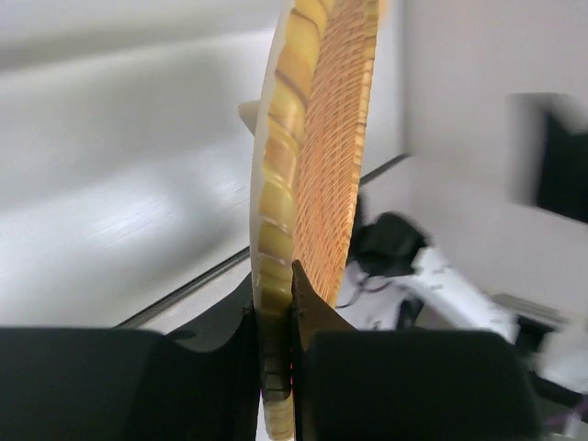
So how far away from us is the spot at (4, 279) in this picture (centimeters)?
27.4
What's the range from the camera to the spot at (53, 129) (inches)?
11.0
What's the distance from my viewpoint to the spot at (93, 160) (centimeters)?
30.6
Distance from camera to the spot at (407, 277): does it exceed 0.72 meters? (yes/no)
No.
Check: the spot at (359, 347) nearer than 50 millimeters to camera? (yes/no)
Yes.
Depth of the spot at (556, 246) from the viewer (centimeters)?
64.6
